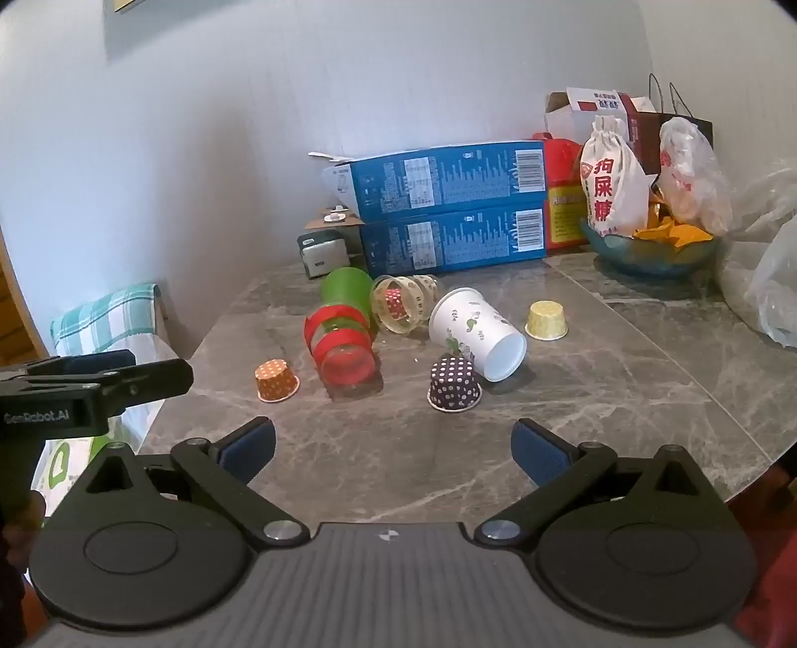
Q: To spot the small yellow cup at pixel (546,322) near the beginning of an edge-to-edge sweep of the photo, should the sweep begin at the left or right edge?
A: right
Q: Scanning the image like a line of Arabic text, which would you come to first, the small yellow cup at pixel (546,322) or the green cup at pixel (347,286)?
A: the small yellow cup
